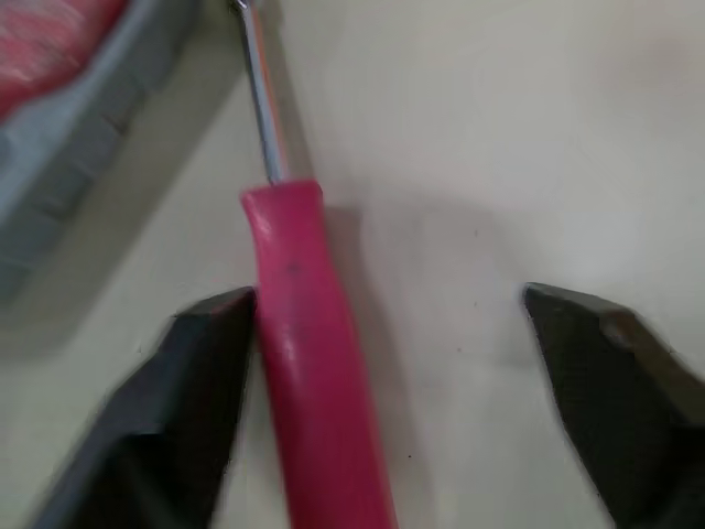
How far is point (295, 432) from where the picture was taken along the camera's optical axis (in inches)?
3.26

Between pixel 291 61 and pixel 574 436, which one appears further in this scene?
pixel 291 61

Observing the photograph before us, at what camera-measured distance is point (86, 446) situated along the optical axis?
6.1 centimetres

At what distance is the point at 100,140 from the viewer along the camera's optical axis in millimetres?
102

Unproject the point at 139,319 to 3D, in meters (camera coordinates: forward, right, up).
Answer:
(0.096, -0.048, -0.012)

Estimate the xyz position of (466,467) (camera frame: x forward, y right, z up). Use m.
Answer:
(0.090, 0.024, -0.042)

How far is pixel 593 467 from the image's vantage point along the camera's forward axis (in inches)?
2.89

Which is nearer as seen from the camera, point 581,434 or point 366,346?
point 581,434

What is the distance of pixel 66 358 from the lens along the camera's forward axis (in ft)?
0.304

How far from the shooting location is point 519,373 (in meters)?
0.094

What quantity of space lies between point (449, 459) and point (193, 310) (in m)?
0.062

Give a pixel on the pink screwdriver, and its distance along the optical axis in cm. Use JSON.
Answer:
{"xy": [314, 364], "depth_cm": 8.1}

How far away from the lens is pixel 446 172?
0.103 metres

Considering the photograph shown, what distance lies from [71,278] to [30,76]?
0.045 m

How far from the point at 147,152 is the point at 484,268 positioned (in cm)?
8.6

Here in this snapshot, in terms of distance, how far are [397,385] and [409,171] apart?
0.050 meters

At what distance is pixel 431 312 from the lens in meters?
0.097
